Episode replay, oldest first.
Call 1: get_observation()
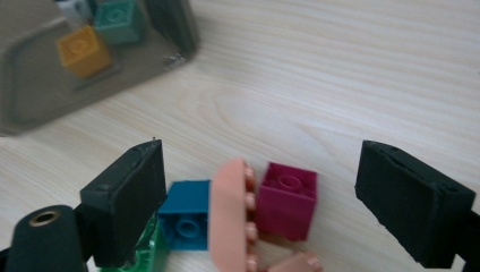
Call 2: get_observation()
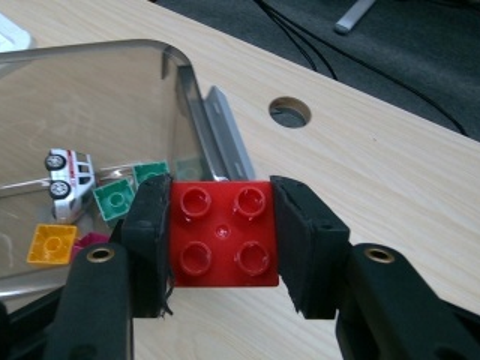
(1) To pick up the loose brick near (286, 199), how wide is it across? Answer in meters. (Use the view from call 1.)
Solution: Around 0.031 m across.
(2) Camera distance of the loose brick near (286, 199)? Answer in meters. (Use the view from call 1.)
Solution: The camera is 0.133 m from the loose brick near (286, 199).
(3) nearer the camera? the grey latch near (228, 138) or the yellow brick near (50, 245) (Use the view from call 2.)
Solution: Looks like the grey latch.
